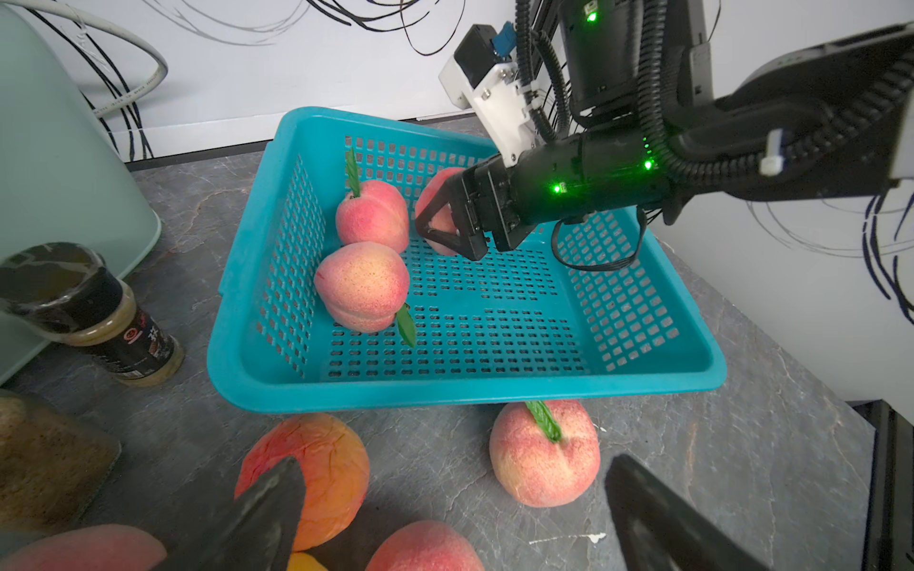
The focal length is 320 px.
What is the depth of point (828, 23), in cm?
36.6
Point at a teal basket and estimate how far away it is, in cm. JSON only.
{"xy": [528, 328], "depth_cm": 35.3}
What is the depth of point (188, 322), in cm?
26.6
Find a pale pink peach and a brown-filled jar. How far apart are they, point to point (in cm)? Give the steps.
Pale pink peach: pixel (363, 276), depth ≈ 24.6 cm
Brown-filled jar: pixel (81, 319), depth ≈ 16.7 cm
Gap across the image ≈ 12.9 cm
Depth gap = 24.6 - 16.7 = 7.9 cm
Total distance = sqrt(gap across the image^2 + depth gap^2) = sqrt(12.9^2 + 7.9^2) = 15.1 cm
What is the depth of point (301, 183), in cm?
28.3
